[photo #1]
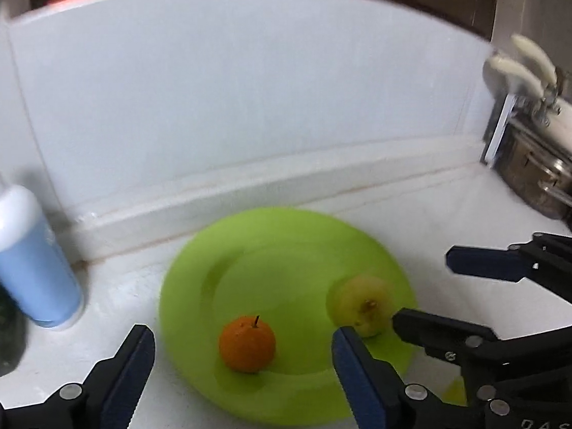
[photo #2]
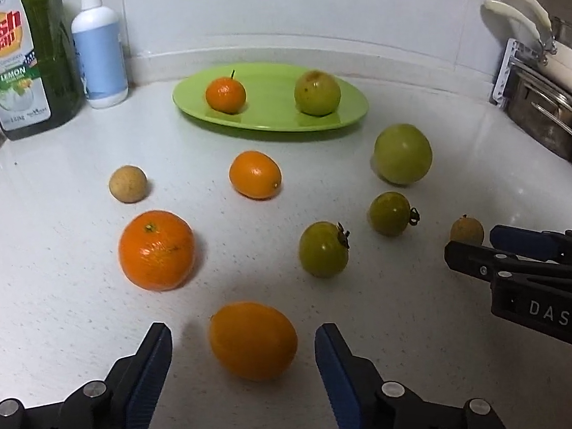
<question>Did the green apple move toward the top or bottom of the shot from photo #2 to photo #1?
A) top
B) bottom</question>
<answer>B</answer>
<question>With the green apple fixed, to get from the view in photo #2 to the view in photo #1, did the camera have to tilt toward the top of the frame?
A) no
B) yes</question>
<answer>B</answer>
